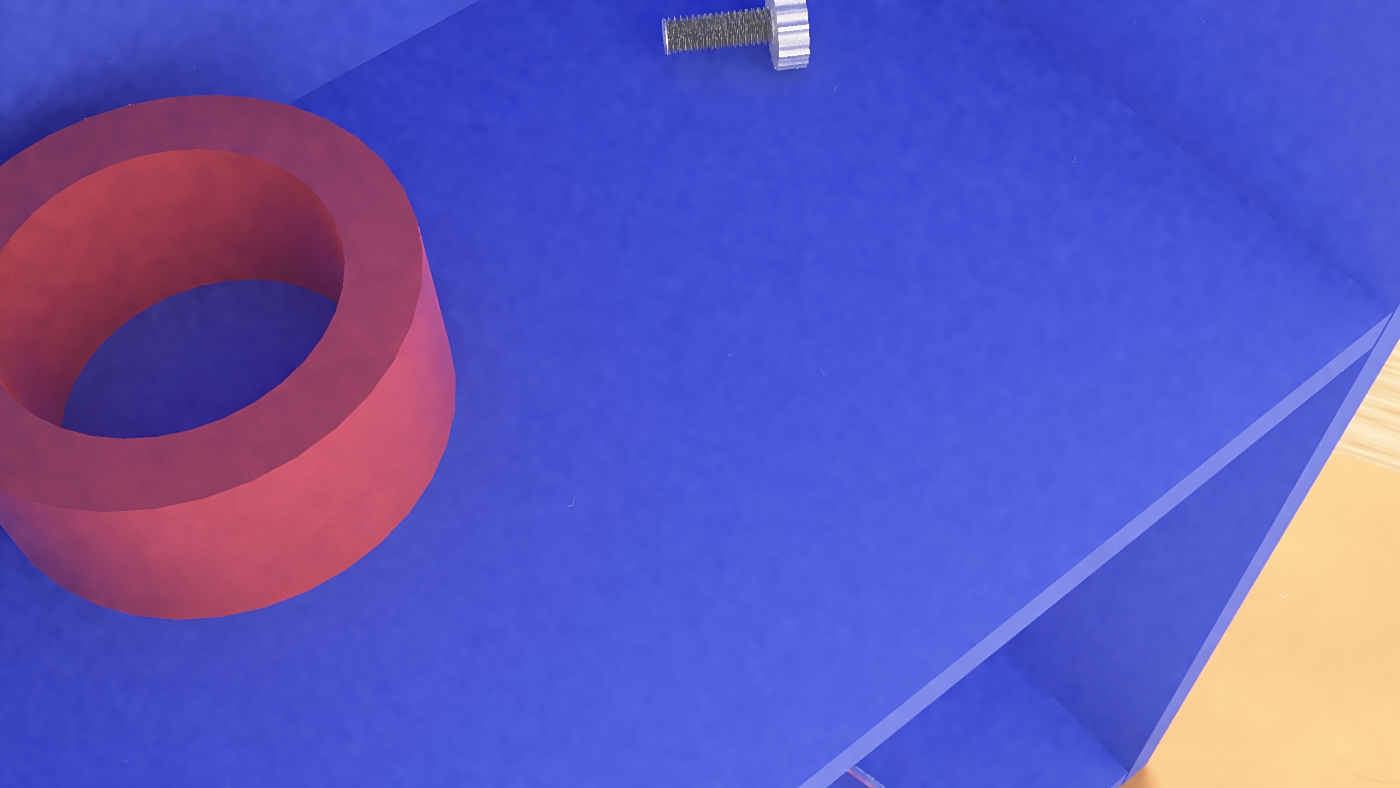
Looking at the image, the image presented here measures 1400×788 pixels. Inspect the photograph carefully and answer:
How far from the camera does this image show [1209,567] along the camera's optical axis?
1.704 ft

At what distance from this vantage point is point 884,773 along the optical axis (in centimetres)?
65.5

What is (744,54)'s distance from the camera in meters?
0.440

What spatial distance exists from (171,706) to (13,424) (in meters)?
0.067

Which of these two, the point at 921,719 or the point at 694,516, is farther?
the point at 921,719

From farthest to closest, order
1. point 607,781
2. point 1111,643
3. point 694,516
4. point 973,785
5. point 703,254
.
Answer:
1. point 973,785
2. point 1111,643
3. point 703,254
4. point 694,516
5. point 607,781

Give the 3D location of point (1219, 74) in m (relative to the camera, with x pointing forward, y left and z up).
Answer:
(0.393, -0.126, 0.078)

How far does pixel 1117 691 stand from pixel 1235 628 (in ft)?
0.362

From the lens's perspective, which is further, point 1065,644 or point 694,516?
point 1065,644

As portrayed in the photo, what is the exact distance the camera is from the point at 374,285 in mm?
339

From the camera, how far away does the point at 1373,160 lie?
0.368 metres

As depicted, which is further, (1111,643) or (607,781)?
(1111,643)

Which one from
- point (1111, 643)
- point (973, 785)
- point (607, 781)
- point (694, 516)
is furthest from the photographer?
point (973, 785)

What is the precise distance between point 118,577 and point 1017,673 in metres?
0.434

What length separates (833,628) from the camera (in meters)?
0.347

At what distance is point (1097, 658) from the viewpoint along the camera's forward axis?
62.0 cm

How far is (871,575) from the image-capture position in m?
0.353

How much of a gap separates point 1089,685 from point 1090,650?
25mm

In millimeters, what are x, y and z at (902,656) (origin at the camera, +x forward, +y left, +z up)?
(343, -43, -56)

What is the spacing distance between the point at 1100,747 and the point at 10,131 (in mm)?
475

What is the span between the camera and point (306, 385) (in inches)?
12.83

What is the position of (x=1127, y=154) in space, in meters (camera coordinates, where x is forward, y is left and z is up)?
(0.418, -0.111, 0.062)

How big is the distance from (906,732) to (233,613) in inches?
14.81
